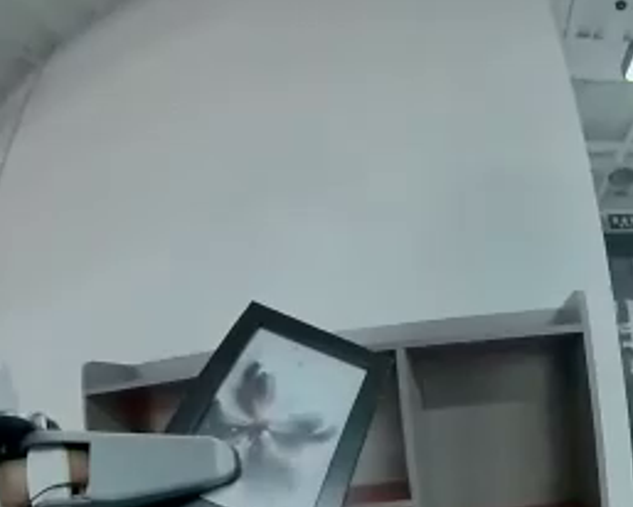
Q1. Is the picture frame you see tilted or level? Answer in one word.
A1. Tilted

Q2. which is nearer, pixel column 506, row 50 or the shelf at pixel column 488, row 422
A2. the shelf at pixel column 488, row 422

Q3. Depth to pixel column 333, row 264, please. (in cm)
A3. 71.6 cm

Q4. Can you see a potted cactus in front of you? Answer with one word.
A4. No

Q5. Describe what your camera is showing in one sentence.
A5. A grey gripper finger is by a dark-framed picture of a flower, held at an angle in front of a grey shelf unit against a plain pale wall.

